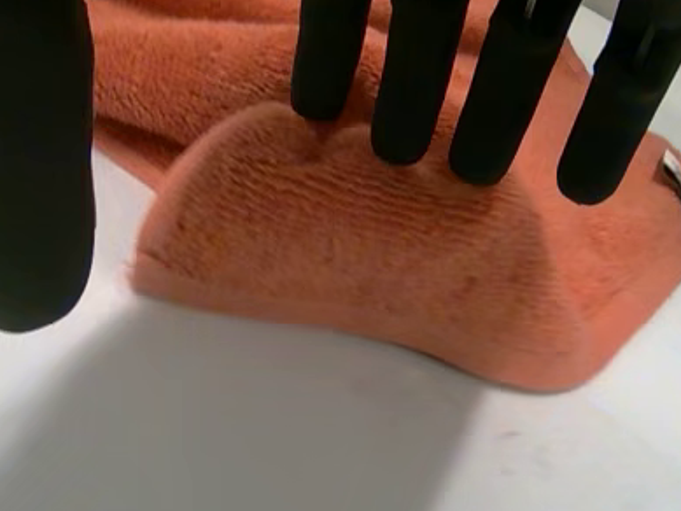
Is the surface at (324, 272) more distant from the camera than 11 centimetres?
yes
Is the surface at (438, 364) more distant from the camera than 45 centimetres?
no
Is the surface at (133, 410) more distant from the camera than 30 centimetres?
no
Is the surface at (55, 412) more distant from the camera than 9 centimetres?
yes
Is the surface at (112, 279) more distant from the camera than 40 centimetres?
no
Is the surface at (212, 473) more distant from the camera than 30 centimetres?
no
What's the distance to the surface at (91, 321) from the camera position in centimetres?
I'd estimate 16.7 centimetres.
